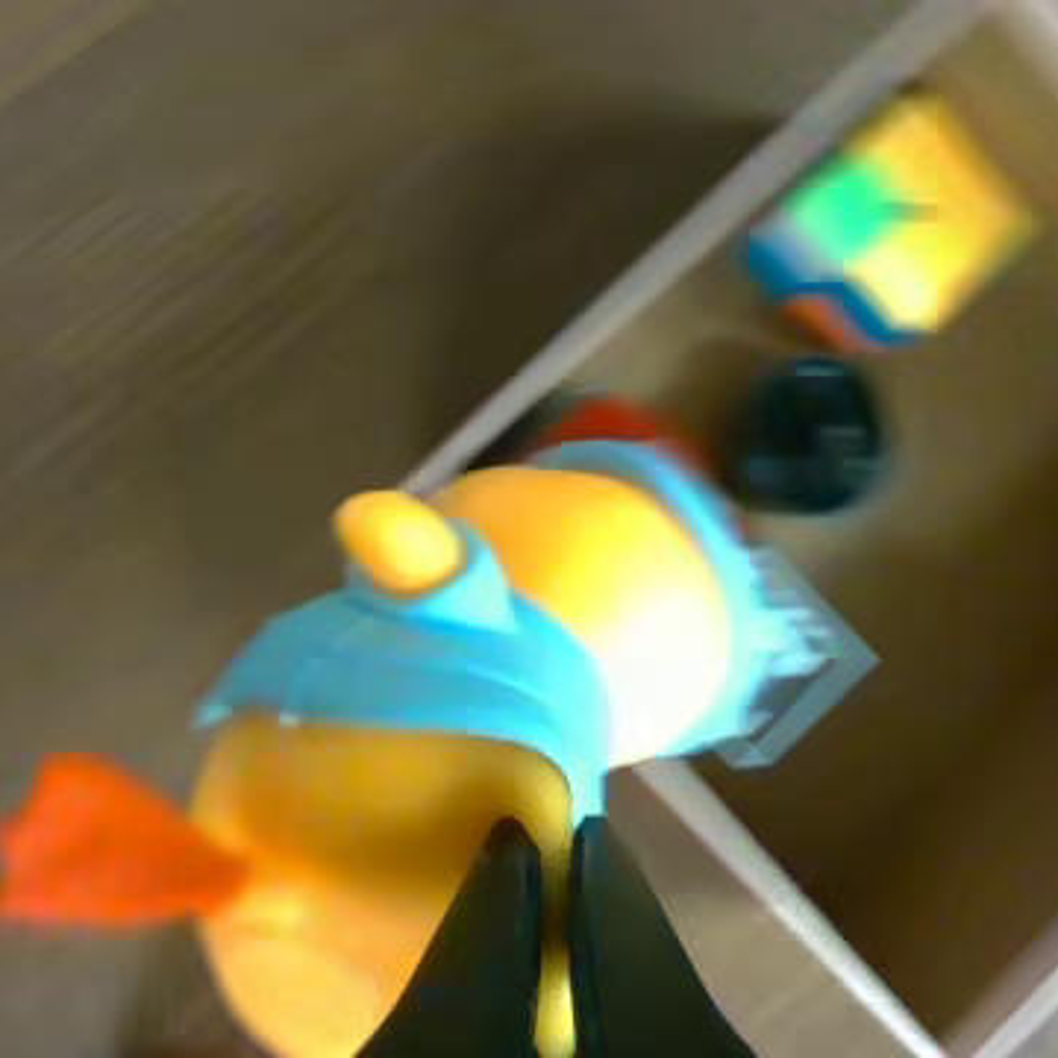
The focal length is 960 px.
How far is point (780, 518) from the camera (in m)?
0.312
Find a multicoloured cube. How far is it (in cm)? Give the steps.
Position in the image: (877, 248)
Edge pixels: (823, 165), (962, 304)
Span in pixels = √((962 − 823)² + (304 − 165)²) = 197 px
Actual span ≈ 5.5 cm
Depth = focal length × actual span ÷ span in pixels = 960 × 5.5 ÷ 197 = 26.8 cm
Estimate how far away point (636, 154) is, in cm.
30.1
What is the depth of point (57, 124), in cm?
27.8
